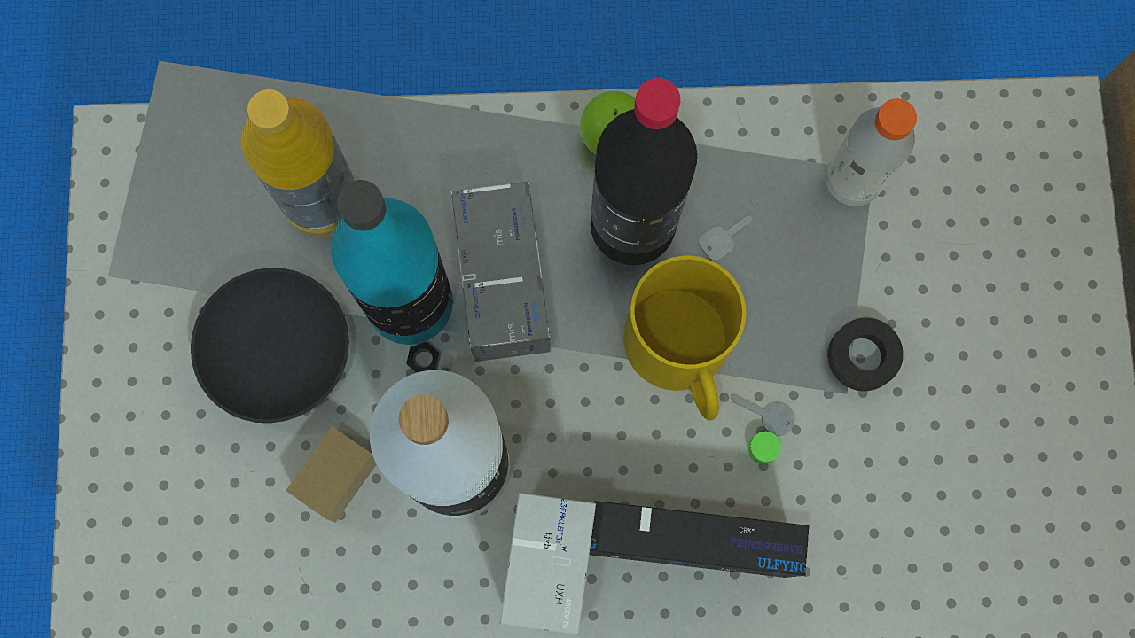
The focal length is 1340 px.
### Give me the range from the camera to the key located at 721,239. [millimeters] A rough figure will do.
Roughly 1180 millimeters

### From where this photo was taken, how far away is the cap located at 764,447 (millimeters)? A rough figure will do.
Roughly 1127 millimeters

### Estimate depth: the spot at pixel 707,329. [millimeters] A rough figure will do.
Roughly 1162 millimeters

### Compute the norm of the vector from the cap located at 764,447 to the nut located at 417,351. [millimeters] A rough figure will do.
Roughly 307 millimeters

